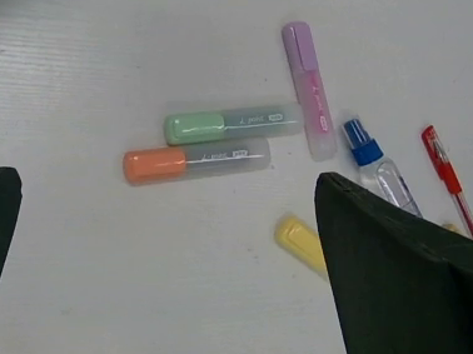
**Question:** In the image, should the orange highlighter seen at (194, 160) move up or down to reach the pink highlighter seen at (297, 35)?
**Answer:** up

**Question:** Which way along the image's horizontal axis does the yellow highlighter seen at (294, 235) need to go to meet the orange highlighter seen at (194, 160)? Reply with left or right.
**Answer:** left

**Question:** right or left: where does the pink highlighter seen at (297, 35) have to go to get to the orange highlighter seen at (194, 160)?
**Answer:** left

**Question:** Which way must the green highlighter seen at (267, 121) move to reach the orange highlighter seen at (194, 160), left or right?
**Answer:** left

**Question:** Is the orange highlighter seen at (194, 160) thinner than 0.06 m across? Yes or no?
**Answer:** yes

